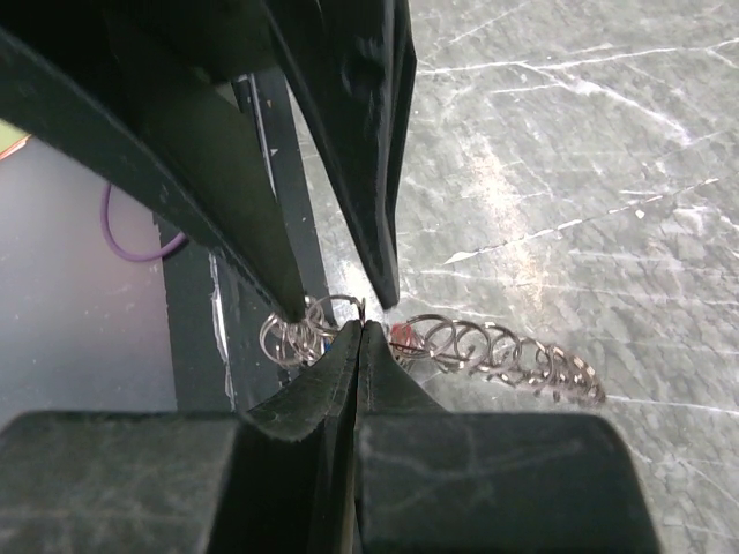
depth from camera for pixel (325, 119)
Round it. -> 9 cm.
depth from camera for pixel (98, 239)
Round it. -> 47 cm.
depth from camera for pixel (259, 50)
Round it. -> 12 cm.
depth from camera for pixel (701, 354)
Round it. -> 31 cm.
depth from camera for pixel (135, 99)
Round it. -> 9 cm.
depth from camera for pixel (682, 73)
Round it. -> 37 cm.
